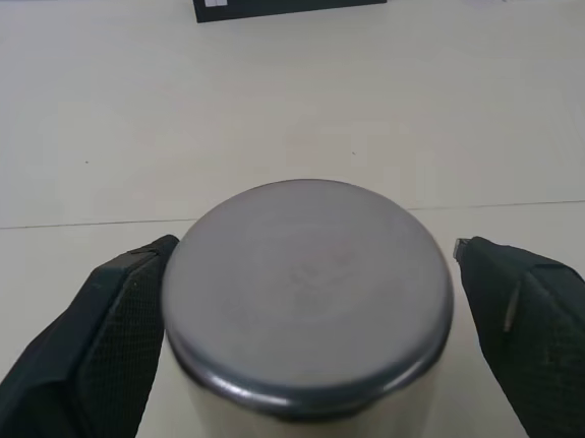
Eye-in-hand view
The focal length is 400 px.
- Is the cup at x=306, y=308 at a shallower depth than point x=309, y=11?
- Yes.
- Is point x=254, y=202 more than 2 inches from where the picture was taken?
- Yes.
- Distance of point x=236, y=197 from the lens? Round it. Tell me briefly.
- 3 inches.
